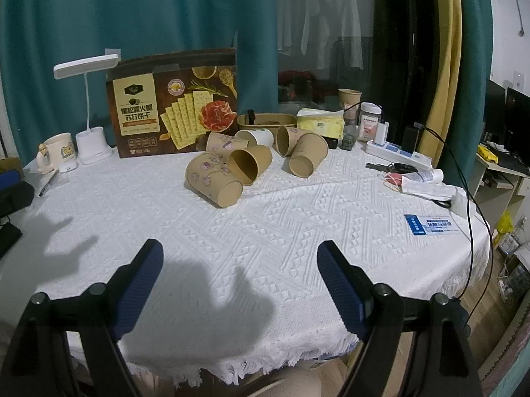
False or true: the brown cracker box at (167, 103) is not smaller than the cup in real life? True.
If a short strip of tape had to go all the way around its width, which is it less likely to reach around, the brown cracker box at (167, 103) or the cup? The brown cracker box.
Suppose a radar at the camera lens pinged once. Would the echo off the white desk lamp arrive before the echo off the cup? No.
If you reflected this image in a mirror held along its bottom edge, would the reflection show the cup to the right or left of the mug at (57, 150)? Right.
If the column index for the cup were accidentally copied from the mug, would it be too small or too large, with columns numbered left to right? Too small.
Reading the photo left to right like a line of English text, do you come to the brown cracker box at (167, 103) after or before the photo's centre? Before.
